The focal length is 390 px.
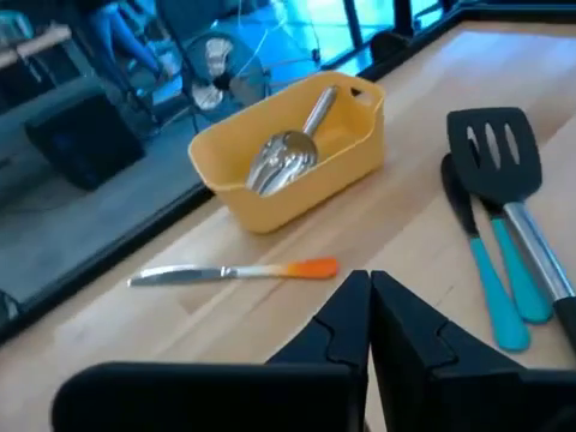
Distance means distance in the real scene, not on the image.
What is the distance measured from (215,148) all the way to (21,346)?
0.941 feet

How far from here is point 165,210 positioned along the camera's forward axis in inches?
19.52

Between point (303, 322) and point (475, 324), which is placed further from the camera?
point (303, 322)

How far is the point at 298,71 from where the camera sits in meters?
3.034

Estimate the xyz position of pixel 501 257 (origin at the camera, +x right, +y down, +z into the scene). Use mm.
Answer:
(174, 34, 299)

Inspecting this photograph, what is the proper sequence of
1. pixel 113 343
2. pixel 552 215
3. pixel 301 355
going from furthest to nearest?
1. pixel 113 343
2. pixel 552 215
3. pixel 301 355

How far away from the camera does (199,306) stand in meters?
0.378

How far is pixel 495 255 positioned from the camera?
30.3cm

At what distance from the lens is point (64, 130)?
251.3 centimetres

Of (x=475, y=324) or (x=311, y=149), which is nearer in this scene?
(x=475, y=324)

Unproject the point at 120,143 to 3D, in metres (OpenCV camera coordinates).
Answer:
(-1.115, -0.487, 2.739)

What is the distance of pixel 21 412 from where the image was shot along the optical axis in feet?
1.181

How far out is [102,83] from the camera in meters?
2.766

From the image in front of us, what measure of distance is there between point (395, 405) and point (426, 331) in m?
0.018

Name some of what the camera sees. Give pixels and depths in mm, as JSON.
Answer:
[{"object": "steel scoop", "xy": [291, 144], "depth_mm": 436}, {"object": "black slotted turner", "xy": [495, 150], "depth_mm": 360}]

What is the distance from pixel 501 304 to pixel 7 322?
0.474 m

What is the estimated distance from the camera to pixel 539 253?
27.7 centimetres

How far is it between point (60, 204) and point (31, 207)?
265 millimetres
